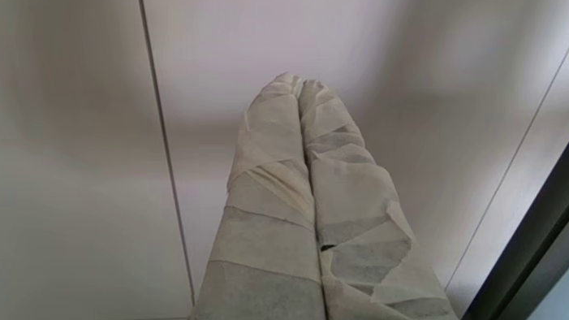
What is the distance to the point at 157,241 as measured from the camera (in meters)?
0.784

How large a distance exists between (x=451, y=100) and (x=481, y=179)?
0.178 metres

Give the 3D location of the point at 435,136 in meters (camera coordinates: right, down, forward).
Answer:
(0.188, -0.031, 0.680)

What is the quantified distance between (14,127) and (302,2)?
34.7 cm

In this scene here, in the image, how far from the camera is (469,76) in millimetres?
608

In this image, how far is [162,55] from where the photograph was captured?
0.526 meters

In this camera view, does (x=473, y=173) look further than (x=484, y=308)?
No

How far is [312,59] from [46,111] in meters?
0.295

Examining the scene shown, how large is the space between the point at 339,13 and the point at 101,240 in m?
0.479

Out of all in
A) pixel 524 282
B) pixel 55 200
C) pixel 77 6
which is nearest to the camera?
pixel 77 6

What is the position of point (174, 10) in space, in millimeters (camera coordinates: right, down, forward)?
(-106, -142, 489)

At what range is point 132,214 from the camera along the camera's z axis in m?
0.723

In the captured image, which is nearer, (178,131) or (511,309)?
(178,131)

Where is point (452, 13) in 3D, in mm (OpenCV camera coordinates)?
(168, -149, 537)

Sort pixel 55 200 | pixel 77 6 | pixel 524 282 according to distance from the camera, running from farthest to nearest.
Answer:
pixel 524 282, pixel 55 200, pixel 77 6

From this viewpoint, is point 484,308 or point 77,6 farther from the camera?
point 484,308

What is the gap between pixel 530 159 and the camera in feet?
2.429

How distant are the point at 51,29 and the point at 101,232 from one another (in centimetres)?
34.9

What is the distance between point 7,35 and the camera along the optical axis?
483 mm

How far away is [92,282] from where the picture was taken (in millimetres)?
852

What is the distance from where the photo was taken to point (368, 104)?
2.032ft

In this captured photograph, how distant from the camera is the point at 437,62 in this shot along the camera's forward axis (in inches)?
23.00

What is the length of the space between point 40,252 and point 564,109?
736mm
